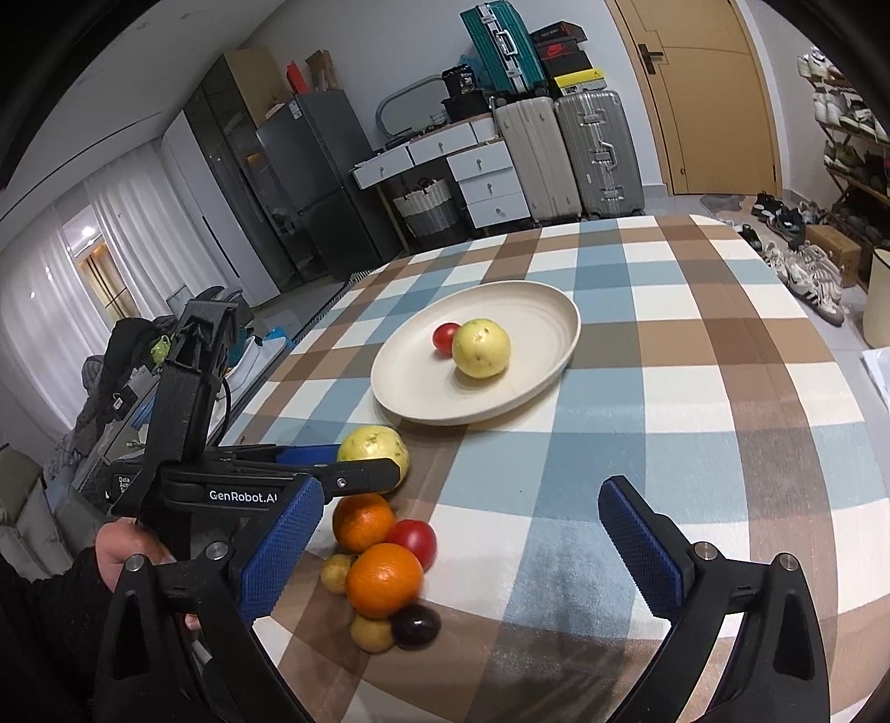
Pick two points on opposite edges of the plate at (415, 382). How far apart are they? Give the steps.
Actual span ≈ 21.1 cm
Edge pixels: (376, 398), (577, 309)
Span in the image = sqrt((577 - 376)^2 + (398 - 309)^2) = 220 px
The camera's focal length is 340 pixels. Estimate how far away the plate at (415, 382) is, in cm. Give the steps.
Distance from the camera = focal length * actual span / span in the image = 340 * 21.1 / 220 = 32.6 cm
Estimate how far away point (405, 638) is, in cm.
15.2
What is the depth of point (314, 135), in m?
1.77
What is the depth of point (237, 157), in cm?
215.0
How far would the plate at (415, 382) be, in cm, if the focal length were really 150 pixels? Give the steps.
Distance from the camera = focal length * actual span / span in the image = 150 * 21.1 / 220 = 14.4 cm
